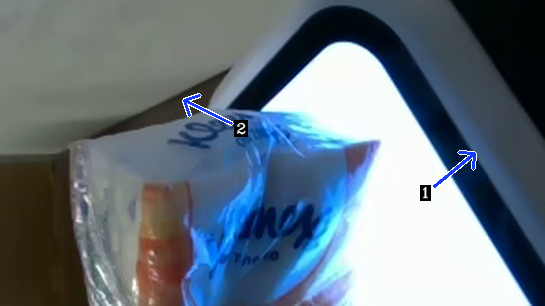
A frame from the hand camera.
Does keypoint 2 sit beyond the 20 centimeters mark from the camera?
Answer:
Yes.
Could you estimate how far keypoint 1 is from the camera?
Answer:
Approximately 10.7 centimeters.
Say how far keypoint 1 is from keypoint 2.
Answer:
Approximately 32.2 centimeters.
